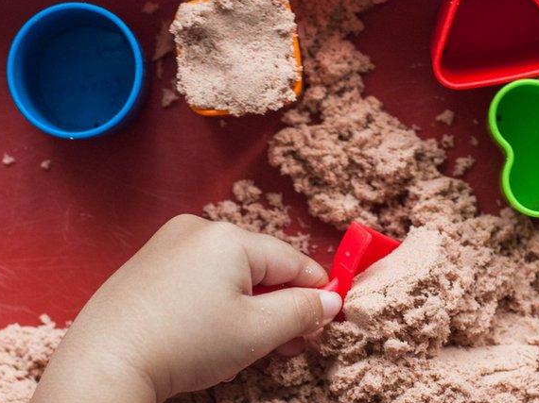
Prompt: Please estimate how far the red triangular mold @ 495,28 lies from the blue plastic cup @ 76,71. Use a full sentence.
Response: The estimated distance from the blue plastic cup @ 76,71 to the red triangular mold @ 495,28 is 17.3 cm.

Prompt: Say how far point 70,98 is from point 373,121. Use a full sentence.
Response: The segment joining point 70,98 and point 373,121 has a length of 12.5 cm.

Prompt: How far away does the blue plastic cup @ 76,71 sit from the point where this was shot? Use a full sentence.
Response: In camera coordinates, the blue plastic cup @ 76,71 has a depth of 51.5 cm.

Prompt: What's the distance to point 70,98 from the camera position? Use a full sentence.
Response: The range from the camera to point 70,98 is 51.5 cm.

